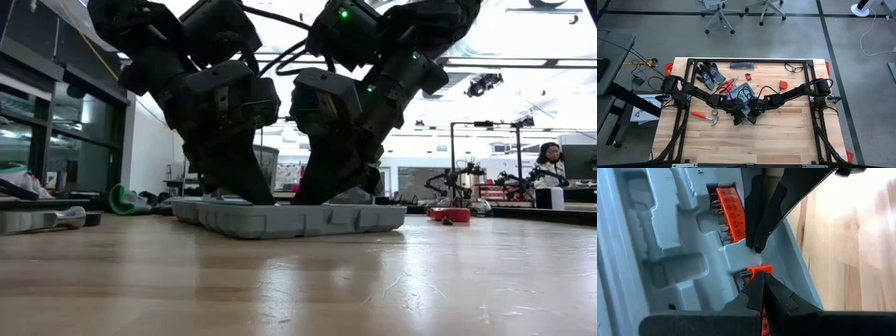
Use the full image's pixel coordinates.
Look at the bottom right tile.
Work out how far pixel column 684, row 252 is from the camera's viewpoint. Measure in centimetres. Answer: 10.9 cm
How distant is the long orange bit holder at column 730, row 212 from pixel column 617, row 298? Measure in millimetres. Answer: 95 mm
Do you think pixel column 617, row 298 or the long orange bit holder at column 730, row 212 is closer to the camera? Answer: pixel column 617, row 298
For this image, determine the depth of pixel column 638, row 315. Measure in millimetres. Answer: 90 mm
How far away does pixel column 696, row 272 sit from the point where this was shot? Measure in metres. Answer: 0.112 m
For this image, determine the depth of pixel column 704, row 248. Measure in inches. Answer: 4.6 in
